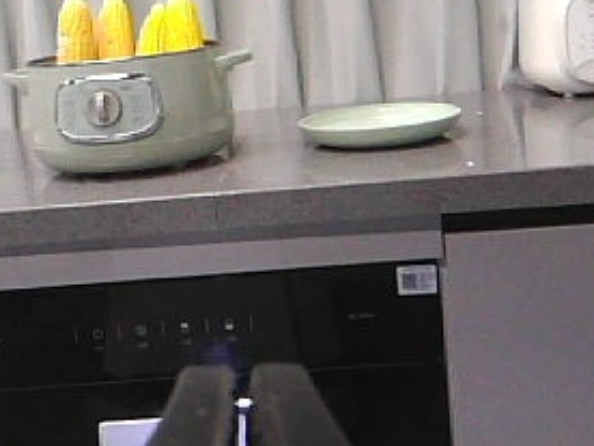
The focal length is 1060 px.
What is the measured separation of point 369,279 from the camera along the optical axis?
3.617 ft

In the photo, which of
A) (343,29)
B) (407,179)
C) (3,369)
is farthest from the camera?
(343,29)

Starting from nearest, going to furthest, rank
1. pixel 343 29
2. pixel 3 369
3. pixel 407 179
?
1. pixel 407 179
2. pixel 3 369
3. pixel 343 29

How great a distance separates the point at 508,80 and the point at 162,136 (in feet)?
2.294

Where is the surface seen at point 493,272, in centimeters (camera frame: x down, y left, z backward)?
(5.0, -19.8, -109.0)

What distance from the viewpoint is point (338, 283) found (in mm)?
1105

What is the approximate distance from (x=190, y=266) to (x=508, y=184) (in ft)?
1.087

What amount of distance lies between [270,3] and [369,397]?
2.418ft

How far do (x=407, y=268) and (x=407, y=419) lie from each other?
0.165 metres

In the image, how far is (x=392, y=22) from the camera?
166.8cm

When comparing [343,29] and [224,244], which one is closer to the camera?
[224,244]

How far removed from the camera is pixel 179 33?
4.201ft

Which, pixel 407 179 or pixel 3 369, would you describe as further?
pixel 3 369

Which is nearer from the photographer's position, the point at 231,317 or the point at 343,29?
the point at 231,317

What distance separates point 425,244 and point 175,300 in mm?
265

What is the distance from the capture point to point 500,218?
1.076 m

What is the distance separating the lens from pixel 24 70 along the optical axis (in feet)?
4.004

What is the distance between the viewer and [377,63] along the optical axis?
1.674m

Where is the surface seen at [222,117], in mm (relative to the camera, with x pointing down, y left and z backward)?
(-123, 87, -1238)

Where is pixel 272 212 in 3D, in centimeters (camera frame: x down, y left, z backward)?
(-1.1, 2.5, -107.3)

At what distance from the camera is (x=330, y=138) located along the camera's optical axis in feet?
4.052

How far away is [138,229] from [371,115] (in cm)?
41.2

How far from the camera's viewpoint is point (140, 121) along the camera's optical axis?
1155mm
